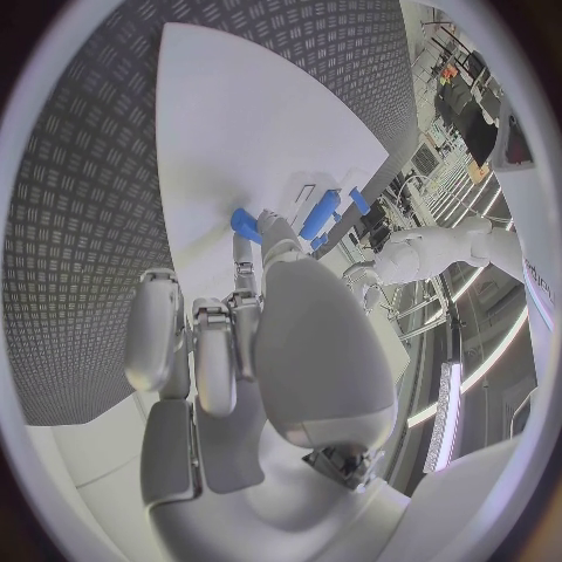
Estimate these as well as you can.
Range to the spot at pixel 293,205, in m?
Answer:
About 0.150 m
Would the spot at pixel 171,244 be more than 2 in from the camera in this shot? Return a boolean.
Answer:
True
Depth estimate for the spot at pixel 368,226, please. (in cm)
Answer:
About 173.4 cm
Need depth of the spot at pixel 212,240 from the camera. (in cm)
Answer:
About 12.7 cm
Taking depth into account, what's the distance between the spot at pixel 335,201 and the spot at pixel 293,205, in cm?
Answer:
About 5.1 cm
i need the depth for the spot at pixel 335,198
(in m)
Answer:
About 0.160 m
